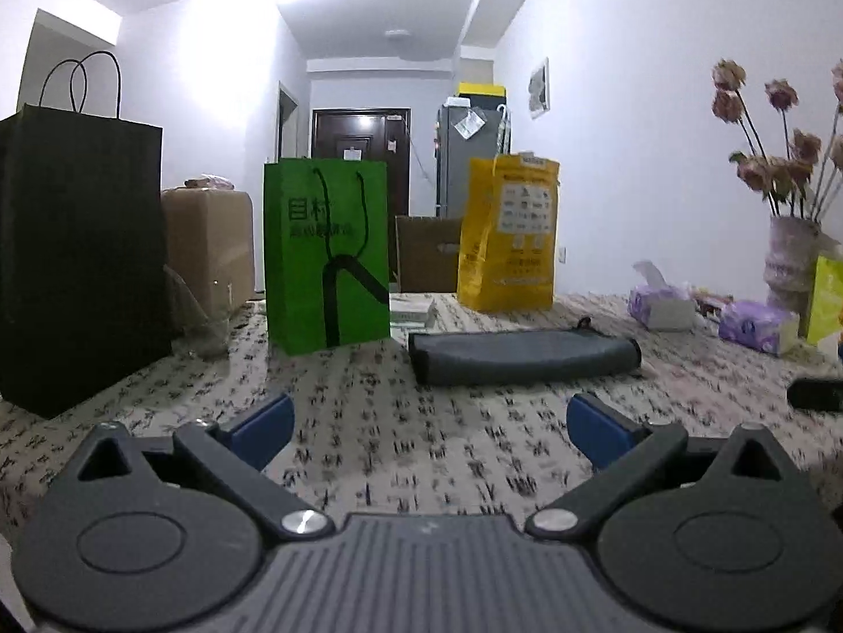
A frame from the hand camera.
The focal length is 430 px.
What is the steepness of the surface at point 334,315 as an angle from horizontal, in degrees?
87 deg
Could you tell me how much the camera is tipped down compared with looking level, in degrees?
15 deg
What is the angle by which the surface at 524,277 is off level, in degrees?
80 deg
